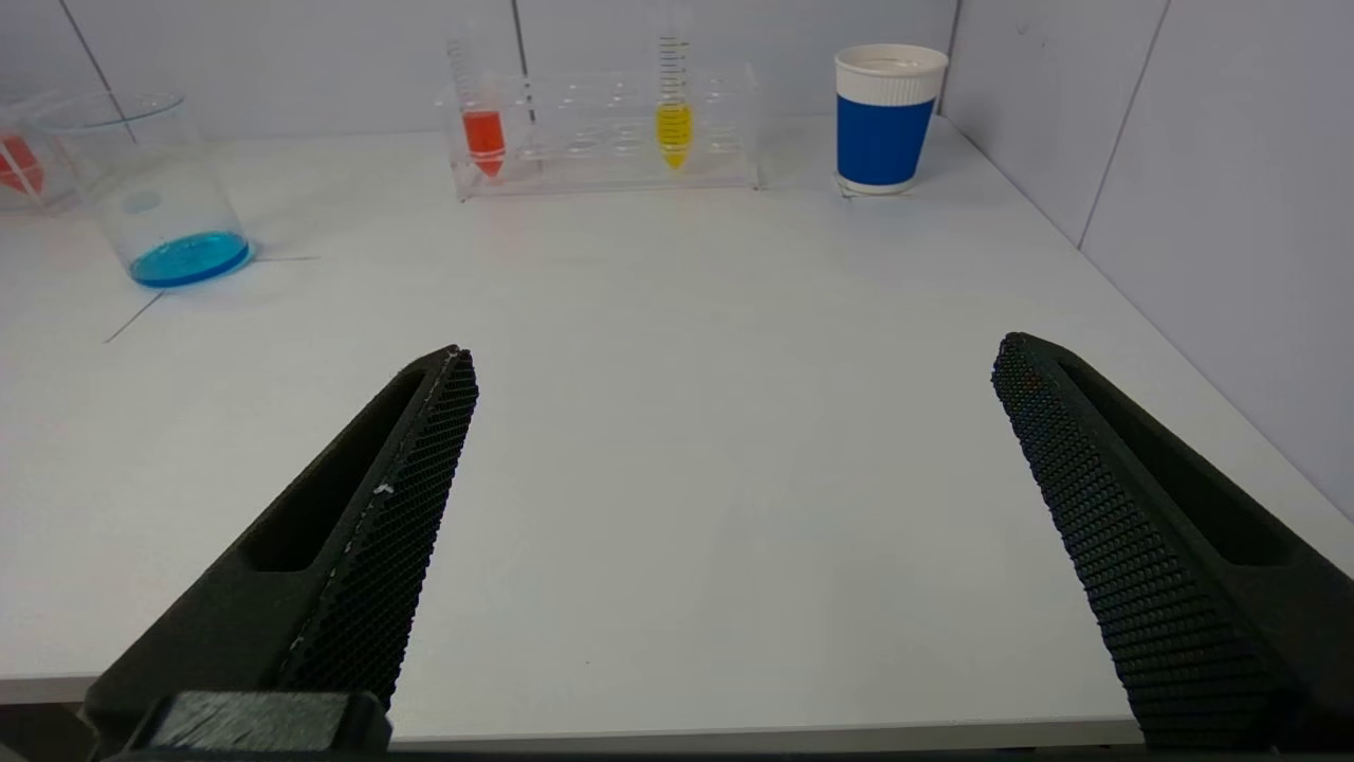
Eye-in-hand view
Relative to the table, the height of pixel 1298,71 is 13.0 cm.
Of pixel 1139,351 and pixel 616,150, pixel 1139,351 is lower.
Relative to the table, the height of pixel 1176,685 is 13.6 cm.
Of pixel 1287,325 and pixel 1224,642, pixel 1224,642 is higher.
